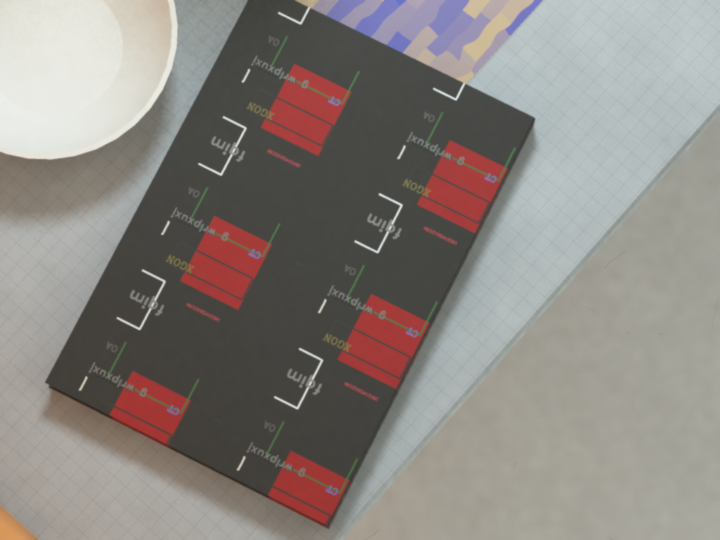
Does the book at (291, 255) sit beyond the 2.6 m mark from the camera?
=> no
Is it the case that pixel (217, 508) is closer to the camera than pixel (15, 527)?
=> no
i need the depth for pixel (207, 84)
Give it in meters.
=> 1.47 m
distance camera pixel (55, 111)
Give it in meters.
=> 1.48 m
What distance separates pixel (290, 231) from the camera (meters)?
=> 1.45 m
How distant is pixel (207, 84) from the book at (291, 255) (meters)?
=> 0.11 m
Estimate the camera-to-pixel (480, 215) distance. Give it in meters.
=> 1.45 m
